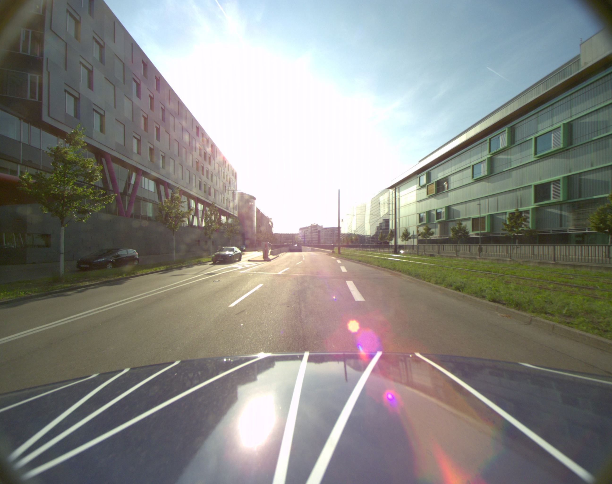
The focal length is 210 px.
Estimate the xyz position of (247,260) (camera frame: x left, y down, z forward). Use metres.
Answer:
(6.37, 1.71, 22.95)

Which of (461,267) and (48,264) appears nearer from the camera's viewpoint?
(461,267)

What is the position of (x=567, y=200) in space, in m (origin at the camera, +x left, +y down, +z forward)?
(-35.39, -5.95, 29.21)

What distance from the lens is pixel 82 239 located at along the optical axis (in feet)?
68.7

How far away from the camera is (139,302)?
21.2ft

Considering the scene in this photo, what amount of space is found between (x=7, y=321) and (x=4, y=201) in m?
16.0

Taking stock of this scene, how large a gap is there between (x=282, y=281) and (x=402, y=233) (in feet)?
196

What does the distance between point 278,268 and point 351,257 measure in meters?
7.23

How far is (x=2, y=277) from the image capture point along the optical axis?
11181 mm

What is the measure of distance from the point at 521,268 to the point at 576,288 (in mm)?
6021

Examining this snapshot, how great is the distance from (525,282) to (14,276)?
942 inches

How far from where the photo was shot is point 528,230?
3006 centimetres

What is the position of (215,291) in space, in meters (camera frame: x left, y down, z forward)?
(3.31, 1.71, 7.78)

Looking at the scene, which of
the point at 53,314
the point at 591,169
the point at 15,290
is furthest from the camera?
the point at 591,169

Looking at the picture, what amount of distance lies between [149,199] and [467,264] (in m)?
39.0

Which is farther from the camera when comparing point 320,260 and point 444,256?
point 444,256

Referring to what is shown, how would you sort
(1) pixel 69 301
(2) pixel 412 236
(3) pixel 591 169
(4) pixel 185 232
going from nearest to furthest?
(1) pixel 69 301 < (3) pixel 591 169 < (4) pixel 185 232 < (2) pixel 412 236

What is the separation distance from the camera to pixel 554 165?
100 feet

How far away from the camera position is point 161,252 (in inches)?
1311

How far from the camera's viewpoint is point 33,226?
55.9ft

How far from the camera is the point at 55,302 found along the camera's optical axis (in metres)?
6.63

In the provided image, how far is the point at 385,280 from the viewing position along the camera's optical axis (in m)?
8.30
